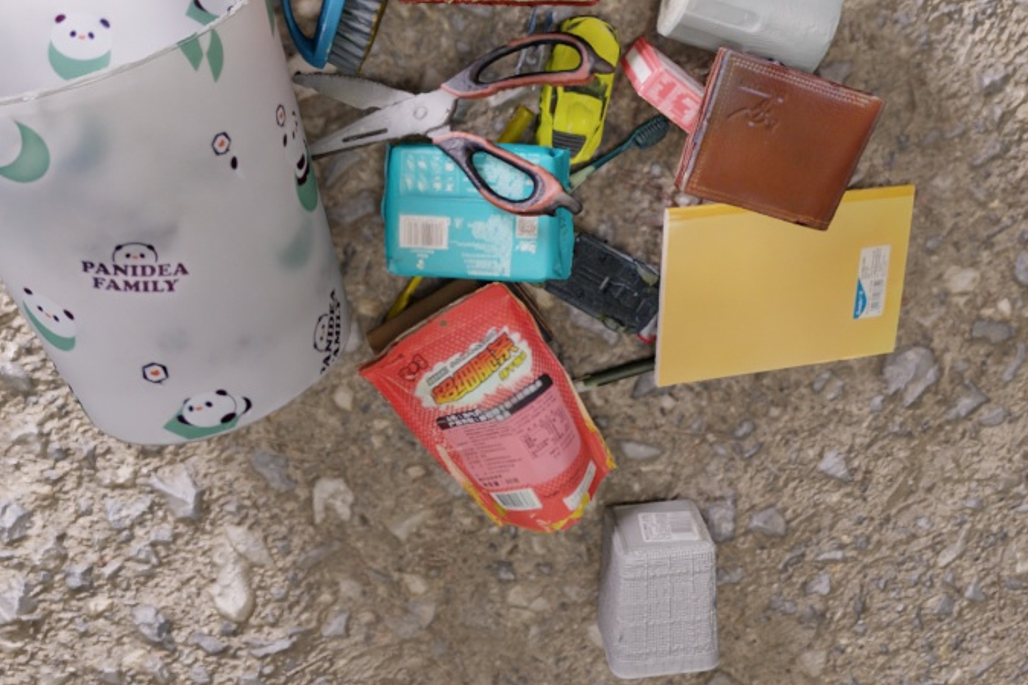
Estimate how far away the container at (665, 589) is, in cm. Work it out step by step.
Endpoints: (658, 502), (658, 676)
Actual span: about 14.1 cm
Span in pixels = 676 - 502 = 174 px
Focal length: about 1400 px
Distance from the camera = focal length * actual span / span in pixels = 1400 * 14.1 / 174 = 113.4 cm
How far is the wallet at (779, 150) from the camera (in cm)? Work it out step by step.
Endpoints: (699, 116), (856, 169)
Actual span: about 11.1 cm
Span in pixels = sqrt((856 - 699)^2 + (169 - 116)^2) = 166 px
Distance from the camera = focal length * actual span / span in pixels = 1400 * 11.1 / 166 = 93.6 cm
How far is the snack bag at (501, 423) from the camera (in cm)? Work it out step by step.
Endpoints: (404, 310), (584, 514)
Actual span: about 20.0 cm
Span in pixels = sqrt((584 - 404)^2 + (514 - 310)^2) = 272 px
Distance from the camera = focal length * actual span / span in pixels = 1400 * 20.0 / 272 = 102.9 cm
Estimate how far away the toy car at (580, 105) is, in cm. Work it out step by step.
Endpoints: (605, 21), (571, 166)
Actual span: about 10.4 cm
Span in pixels = sqrt((605 - 571)^2 + (166 - 21)^2) = 149 px
Distance from the camera = focal length * actual span / span in pixels = 1400 * 10.4 / 149 = 97.7 cm
